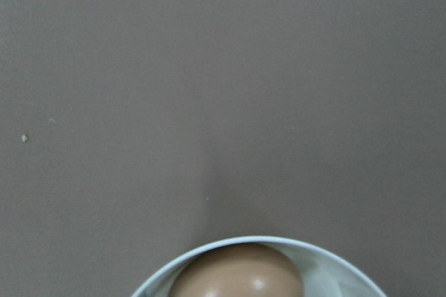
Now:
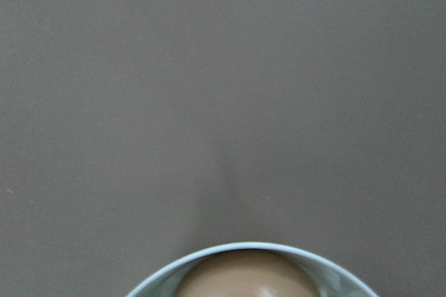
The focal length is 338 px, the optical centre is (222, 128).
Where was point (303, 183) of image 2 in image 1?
[324, 114]
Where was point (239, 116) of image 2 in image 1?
[264, 53]
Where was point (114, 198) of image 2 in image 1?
[149, 127]
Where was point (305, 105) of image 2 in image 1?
[325, 44]
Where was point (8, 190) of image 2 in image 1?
[50, 119]
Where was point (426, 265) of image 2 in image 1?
[437, 190]
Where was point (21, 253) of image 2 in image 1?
[63, 176]
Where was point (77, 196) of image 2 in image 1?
[114, 125]
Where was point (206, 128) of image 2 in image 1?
[233, 64]
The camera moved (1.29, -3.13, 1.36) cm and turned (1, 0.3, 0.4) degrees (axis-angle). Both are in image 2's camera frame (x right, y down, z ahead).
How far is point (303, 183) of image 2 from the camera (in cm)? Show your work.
Same point in image 1: (324, 114)
Lens distortion: small
Without the rotation = (324, 114) rotated by (-1, -0.3, -0.4) degrees = (322, 119)
Parallax in y = 119 - 183 = -64 px
Pixels from centre = 119 - 128 = -9 px
Depth = (focal length × move down - pixels from centre × move ahead) / parallax = (338 × (-3.13) - (-9) × 1.36) / (-64) = (-1057.94 - (-12.24)) / (-64) = -1045.7 / (-64) = 16.3 cm
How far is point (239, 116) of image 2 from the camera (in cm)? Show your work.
Same point in image 1: (264, 53)
Lens distortion: small
Without the rotation = (264, 53) rotated by (-1, -0.3, -0.4) degrees = (262, 59)
Parallax in y = 59 - 116 = -57 px
Pixels from centre = 59 - 128 = -69 px
Depth = (focal length × move down - pixels from centre × move ahead) / parallax = (338 × (-3.13) - (-69) × 1.36) / (-57) = (-1057.94 - (-93.84)) / (-57) = -964.1 / (-57) = 16.9 cm
